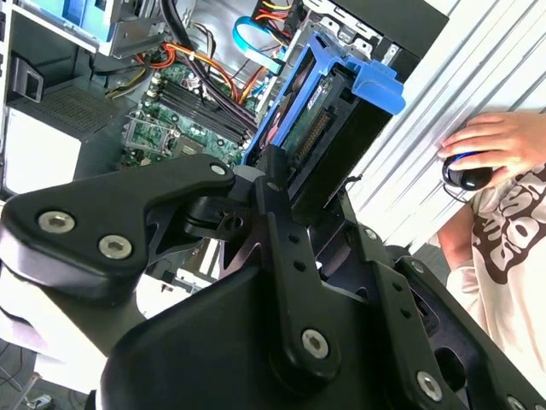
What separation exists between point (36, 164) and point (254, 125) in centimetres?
26.2

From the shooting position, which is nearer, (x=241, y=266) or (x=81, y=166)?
(x=241, y=266)

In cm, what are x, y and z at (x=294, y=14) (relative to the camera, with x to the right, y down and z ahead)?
(1.9, -15.7, 27.8)

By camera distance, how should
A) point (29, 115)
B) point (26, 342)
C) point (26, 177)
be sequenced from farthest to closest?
point (26, 177) > point (29, 115) > point (26, 342)

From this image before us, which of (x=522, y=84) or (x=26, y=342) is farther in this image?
(x=522, y=84)

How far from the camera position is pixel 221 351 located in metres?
0.062

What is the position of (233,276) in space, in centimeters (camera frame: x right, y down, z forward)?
(-0.9, 1.8, 8.1)

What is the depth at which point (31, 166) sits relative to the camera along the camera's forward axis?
39.6cm

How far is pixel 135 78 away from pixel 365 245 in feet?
1.493

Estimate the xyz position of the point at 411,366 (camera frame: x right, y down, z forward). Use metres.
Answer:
(0.029, 0.034, 0.070)

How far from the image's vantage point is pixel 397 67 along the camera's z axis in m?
0.293

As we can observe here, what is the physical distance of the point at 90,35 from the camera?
1.015ft

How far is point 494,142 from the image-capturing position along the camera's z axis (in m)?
0.440

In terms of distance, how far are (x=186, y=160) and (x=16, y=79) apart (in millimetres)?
350

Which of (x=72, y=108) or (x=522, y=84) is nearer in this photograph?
(x=72, y=108)

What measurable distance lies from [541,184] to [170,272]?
2.179ft

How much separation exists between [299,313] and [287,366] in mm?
12

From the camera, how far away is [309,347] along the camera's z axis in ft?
0.212

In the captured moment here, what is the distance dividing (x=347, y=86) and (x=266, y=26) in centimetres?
22.6

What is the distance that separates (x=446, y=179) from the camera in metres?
0.510

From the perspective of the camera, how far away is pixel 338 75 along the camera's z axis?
133mm

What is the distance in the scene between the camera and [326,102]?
5.26 inches

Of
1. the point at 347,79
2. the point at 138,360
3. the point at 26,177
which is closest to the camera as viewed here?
the point at 138,360
